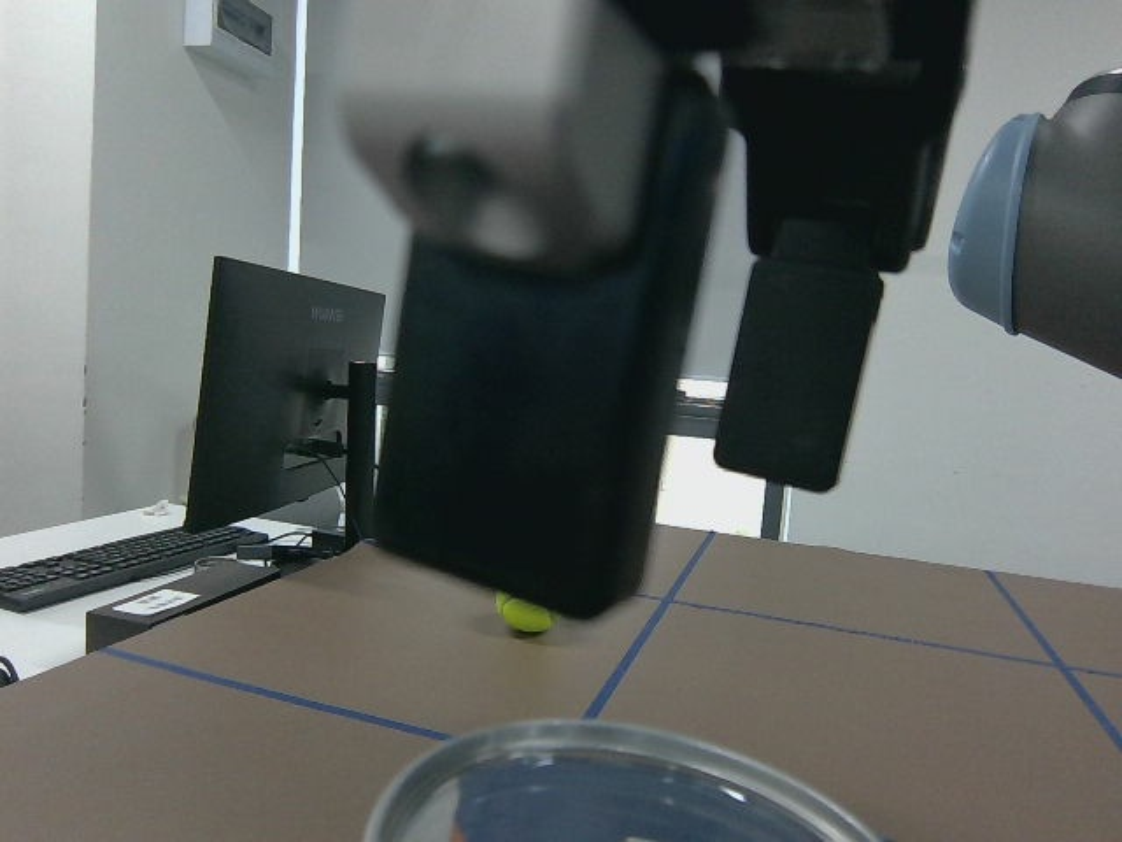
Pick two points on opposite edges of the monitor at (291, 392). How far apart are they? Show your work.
True size ≈ 30.9 cm
Endpoints: (279, 505), (304, 277)
Size in the image = √((304 − 279)² + (505 − 277)²) = 229 px
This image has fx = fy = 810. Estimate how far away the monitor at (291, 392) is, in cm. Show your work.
Distance from the camera = focal length × true size ÷ size in the image = 810 × 30.9 ÷ 229 = 109.3 cm
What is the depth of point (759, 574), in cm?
106.9
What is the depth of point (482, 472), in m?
0.08
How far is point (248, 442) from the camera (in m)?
1.01
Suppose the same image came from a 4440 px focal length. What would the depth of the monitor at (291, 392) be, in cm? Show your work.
Distance from the camera = focal length × true size ÷ size in the image = 4440 × 30.9 ÷ 229 = 599.1 cm
